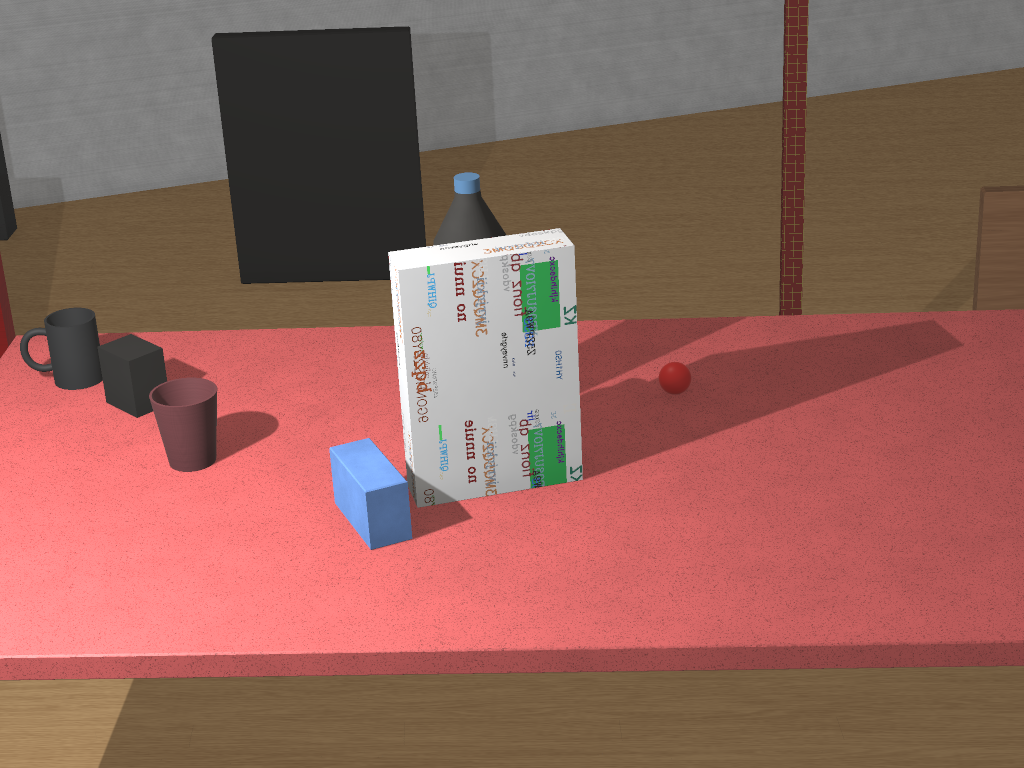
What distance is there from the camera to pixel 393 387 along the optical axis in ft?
7.673

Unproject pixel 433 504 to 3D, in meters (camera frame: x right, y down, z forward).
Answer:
(-0.088, 0.136, 2.055)

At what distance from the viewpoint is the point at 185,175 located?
5504 millimetres

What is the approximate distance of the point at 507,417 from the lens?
2033 millimetres

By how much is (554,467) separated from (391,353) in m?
0.436

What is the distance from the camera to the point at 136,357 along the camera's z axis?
2270mm

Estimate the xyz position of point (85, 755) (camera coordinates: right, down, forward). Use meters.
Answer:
(-0.693, 0.604, 2.970)

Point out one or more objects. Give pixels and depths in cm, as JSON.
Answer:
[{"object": "block", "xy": [131, 373], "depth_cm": 226.8}, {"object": "ball", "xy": [674, 378], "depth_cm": 225.6}]

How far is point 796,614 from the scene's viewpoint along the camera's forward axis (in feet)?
5.972

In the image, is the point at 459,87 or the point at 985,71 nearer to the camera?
the point at 459,87

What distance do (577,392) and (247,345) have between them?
61.8 cm

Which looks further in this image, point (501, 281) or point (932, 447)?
point (932, 447)

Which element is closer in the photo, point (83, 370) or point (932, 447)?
point (932, 447)

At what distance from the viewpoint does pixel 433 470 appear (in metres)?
2.037

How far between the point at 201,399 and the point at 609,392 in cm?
50.6

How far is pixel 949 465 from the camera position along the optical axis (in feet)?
6.830

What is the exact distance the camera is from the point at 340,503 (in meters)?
2.047

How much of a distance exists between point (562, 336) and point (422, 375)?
0.527 feet
